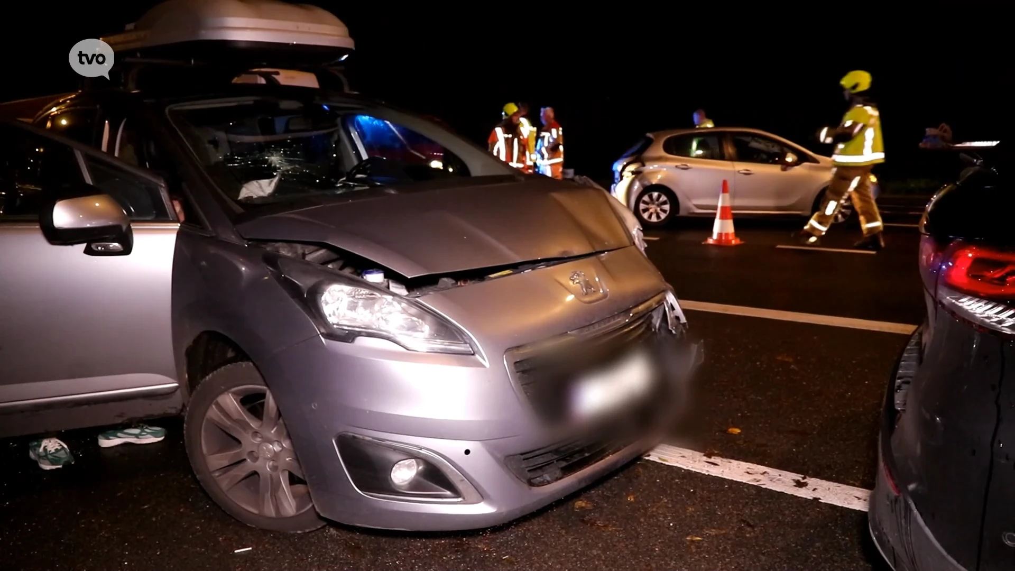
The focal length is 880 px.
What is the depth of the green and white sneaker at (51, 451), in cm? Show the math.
Opposite edges: (29, 454), (71, 454)
Physical size across the view ≈ 20.1 cm
Size in pixels = 71 - 29 = 42 px
Depth = focal length * physical size / size in pixels = 880 * 20.1 / 42 = 421.1 cm
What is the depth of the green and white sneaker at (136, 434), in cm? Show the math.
Opposite edges: (97, 438), (166, 432)
Physical size across the view ≈ 34.3 cm
Size in pixels = sqrt((166 - 97)^2 + (438 - 432)^2) = 69 px
Depth = focal length * physical size / size in pixels = 880 * 34.3 / 69 = 437.4 cm
